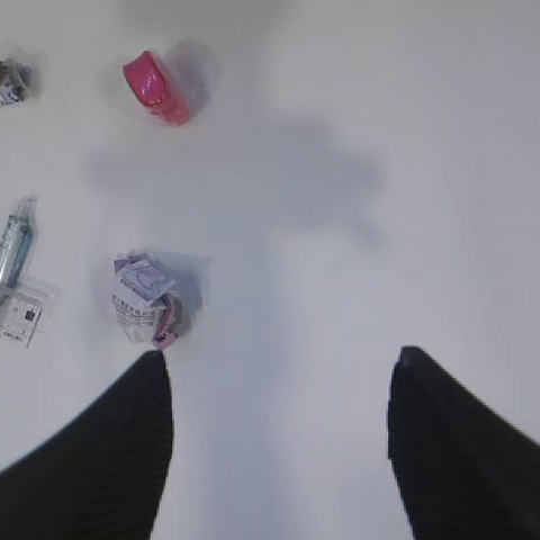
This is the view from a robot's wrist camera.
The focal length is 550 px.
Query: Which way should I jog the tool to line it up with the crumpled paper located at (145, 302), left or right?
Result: left
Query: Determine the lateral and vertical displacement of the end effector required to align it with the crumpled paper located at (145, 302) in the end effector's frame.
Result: 6.8 centimetres left, 7.7 centimetres down
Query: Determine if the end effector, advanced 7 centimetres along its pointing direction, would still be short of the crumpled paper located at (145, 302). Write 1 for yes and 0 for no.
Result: 1
